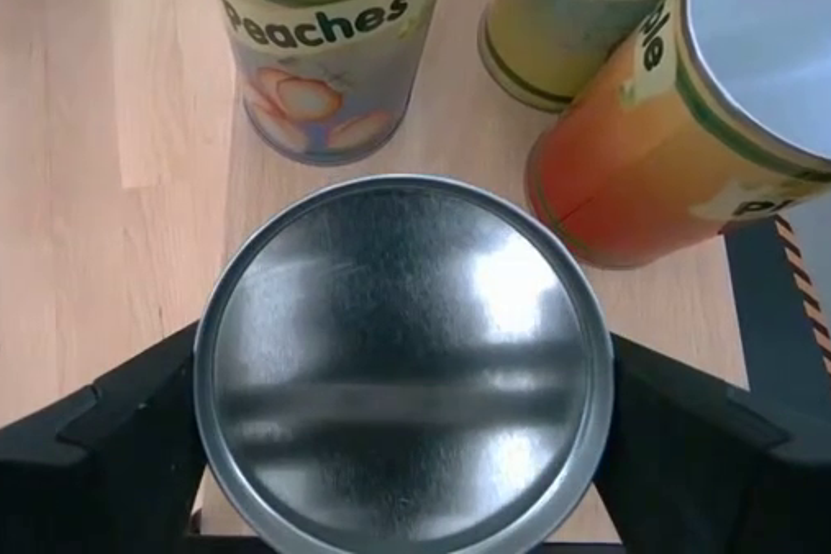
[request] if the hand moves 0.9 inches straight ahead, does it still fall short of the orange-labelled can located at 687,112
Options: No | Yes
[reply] Yes
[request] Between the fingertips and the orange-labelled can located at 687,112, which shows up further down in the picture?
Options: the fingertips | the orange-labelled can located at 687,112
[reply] the fingertips
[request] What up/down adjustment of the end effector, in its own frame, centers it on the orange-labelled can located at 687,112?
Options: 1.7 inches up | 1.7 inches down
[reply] 1.7 inches up
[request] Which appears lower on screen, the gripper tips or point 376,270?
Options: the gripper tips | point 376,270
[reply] the gripper tips
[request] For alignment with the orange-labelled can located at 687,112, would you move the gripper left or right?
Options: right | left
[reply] right
